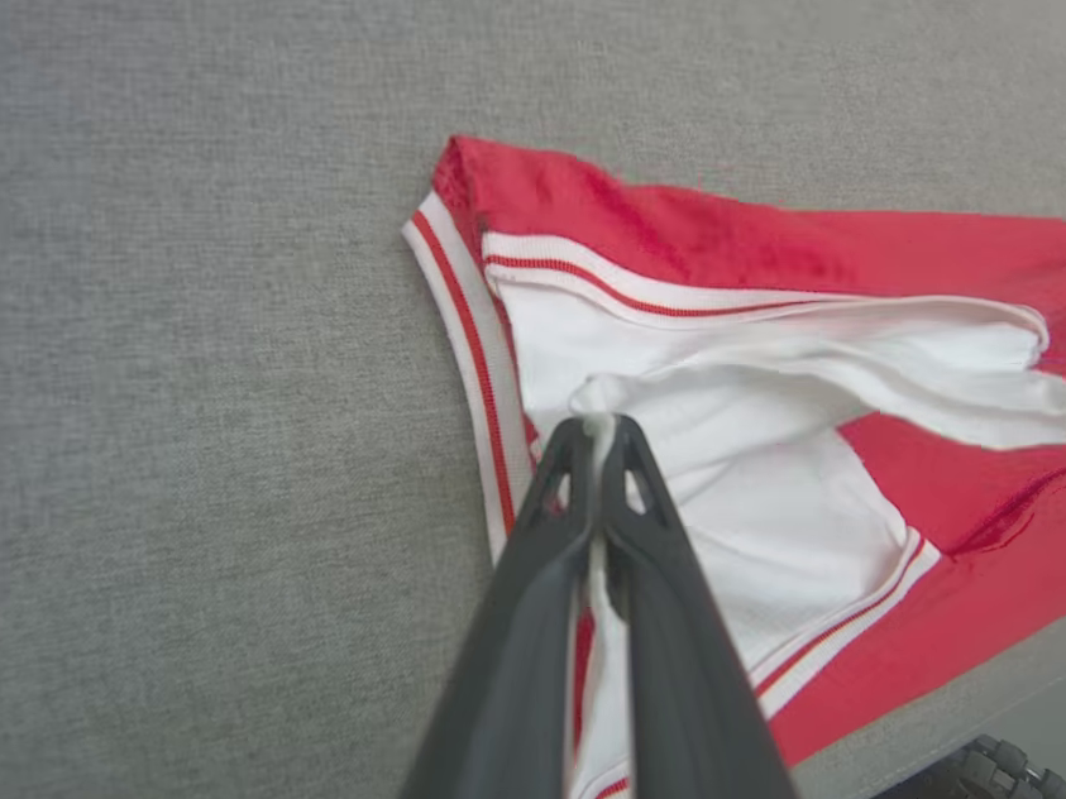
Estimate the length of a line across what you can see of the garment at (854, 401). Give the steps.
Actual size ≈ 19.6 cm
Endpoints: (826, 744), (870, 212)
Size in the image = √((870 - 826)² + (744 - 212)²) = 534 px
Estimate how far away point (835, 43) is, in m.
0.271
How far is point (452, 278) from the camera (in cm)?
17.7
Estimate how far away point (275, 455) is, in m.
0.157
